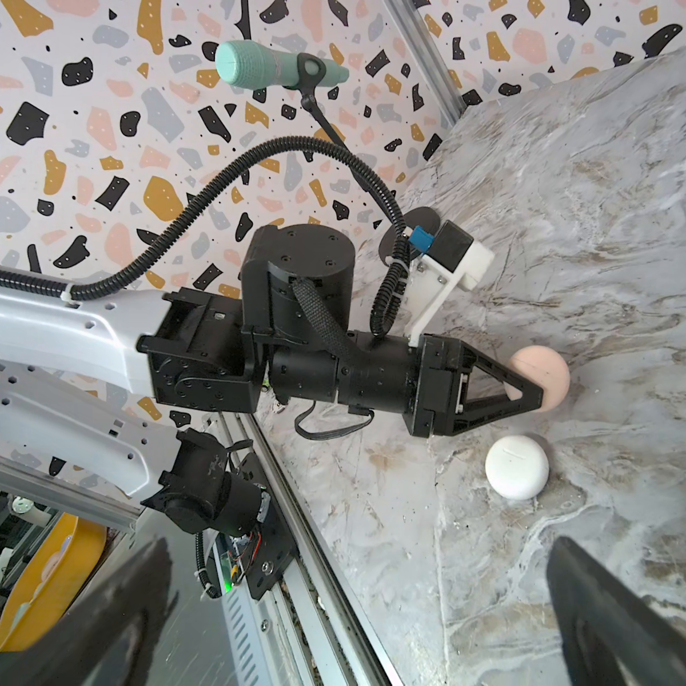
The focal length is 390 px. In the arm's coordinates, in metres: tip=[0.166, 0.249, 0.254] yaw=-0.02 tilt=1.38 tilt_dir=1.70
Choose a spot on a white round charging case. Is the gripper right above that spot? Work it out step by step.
White round charging case: at (517, 466)
Going straight down, the gripper lands: below the picture
Offset right in the picture ≈ -0.004 m
Offset up in the picture ≈ 0.131 m
Picture right, in the arm's axes = (cos(yaw), sin(yaw)) = (cos(-0.02), sin(-0.02)) = (1.000, -0.020)
Picture up, in the arm's axes = (-sin(yaw), cos(yaw)) = (0.020, 1.000)
Move = offset right × picture right + offset up × picture up = -0.004 × (1.000, -0.020) + 0.131 × (0.020, 1.000) = (-0.001, 0.131) m
New position = tip + move = (0.166, 0.249) + (-0.001, 0.131) = (0.165, 0.380) m
Length of the move = √((-0.001)² + 0.131²) = 0.131 m
Lined up (within 0.02 m)? 0.131 ≥ 0.02, so no
